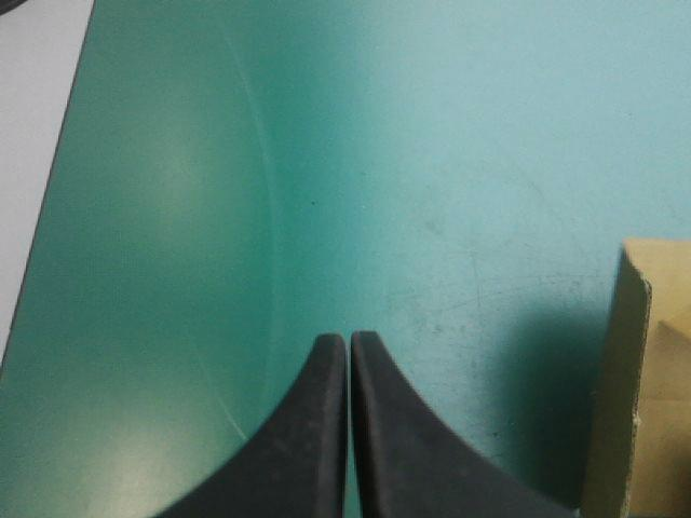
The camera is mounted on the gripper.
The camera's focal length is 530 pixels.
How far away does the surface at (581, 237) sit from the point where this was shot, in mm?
412

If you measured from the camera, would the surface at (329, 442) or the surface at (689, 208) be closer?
surface at (329, 442)

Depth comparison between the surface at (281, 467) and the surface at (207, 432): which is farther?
surface at (207, 432)

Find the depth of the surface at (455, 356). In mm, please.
386

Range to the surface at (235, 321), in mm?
399

